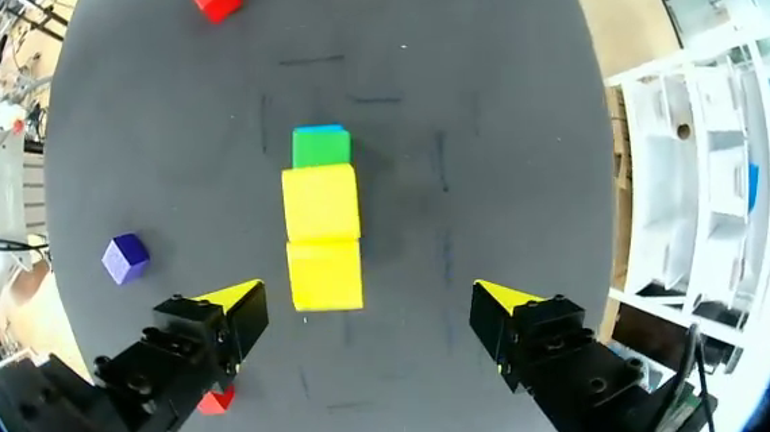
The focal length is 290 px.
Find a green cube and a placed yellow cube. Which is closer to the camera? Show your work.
Green cube: pixel (318, 146), depth ~ 14.2 cm
Placed yellow cube: pixel (320, 195), depth ~ 11.2 cm
Compare the depths: 11.2 < 14.2
Closer: placed yellow cube
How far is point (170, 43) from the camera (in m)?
0.18
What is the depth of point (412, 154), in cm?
20.6
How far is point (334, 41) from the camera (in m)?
0.20
